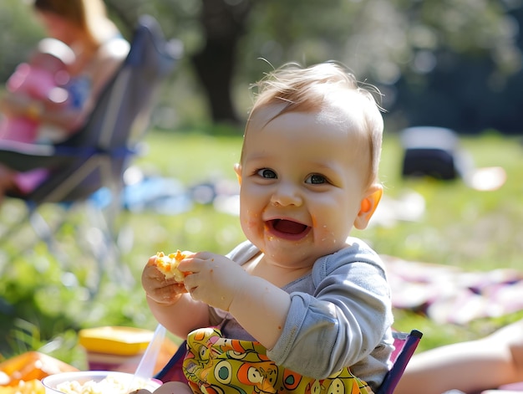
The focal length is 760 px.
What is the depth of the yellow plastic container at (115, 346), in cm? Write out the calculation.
Opposite edges: (78, 334), (151, 339)
Physical size: about 23.1 cm
Size in pixels = sqrt((151 - 78)^2 + (339 - 334)^2) = 73 px
Distance from the camera = focal length * physical size / size in pixels = 760 * 23.1 / 73 = 240.5 cm
